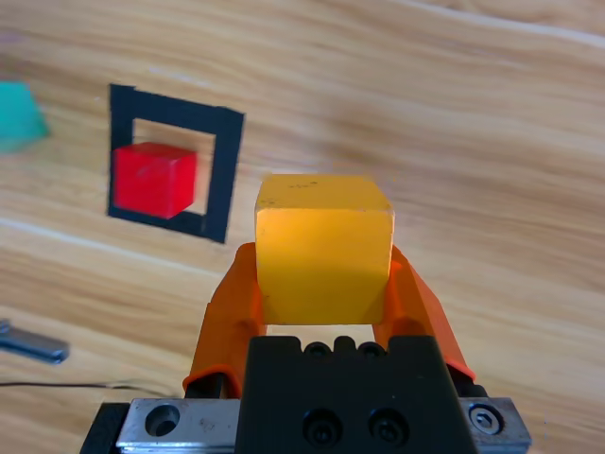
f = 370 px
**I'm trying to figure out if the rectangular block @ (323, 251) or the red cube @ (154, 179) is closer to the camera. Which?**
the rectangular block

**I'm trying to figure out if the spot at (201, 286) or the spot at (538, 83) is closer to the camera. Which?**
the spot at (538, 83)

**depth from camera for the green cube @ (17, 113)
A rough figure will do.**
10 in

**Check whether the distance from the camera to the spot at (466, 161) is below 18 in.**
yes

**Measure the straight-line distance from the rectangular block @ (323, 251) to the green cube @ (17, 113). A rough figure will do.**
11 in

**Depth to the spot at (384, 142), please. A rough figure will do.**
10 in

